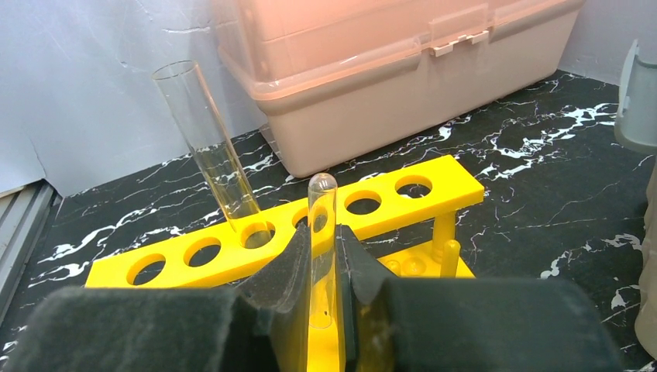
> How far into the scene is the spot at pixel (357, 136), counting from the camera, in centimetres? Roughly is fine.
36 centimetres
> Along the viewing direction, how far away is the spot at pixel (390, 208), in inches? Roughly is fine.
7 inches
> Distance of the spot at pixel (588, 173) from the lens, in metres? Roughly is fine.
0.31 metres
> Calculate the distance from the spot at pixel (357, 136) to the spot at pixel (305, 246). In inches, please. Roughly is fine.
10 inches
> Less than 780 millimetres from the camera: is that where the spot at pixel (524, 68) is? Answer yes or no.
yes
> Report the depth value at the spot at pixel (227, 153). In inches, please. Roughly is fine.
6 inches
